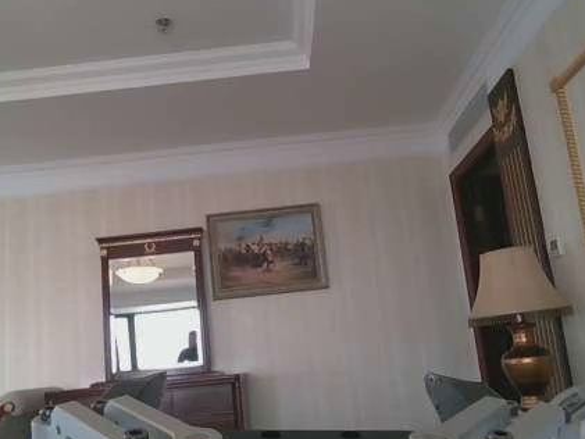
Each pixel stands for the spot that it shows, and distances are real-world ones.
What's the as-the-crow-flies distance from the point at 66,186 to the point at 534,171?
291 cm
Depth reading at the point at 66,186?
371 cm
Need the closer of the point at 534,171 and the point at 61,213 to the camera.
the point at 534,171
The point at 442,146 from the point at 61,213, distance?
263 cm
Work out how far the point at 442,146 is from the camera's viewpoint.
379 cm
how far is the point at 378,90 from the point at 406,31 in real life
57 cm
